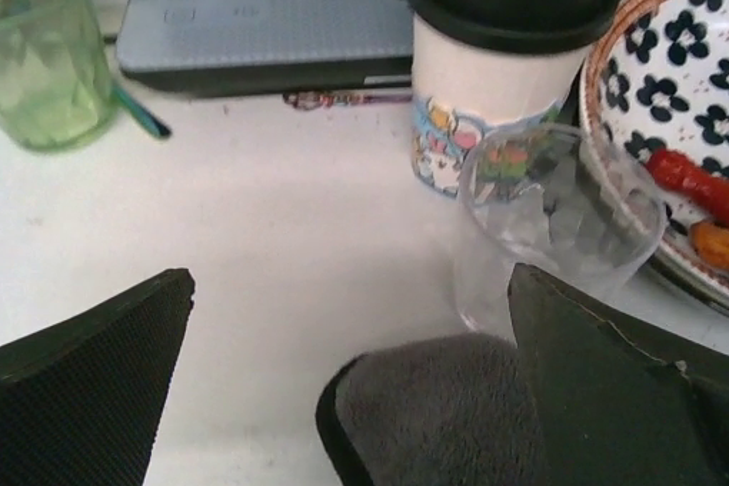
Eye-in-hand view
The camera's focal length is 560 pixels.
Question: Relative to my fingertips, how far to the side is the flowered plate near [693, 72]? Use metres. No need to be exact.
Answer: right: 0.19 m

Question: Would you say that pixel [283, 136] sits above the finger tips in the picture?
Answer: yep

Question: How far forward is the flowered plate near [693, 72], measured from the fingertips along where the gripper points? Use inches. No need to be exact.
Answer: about 7 in

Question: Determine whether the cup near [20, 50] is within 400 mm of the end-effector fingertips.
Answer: yep

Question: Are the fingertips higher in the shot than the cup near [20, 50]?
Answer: nope

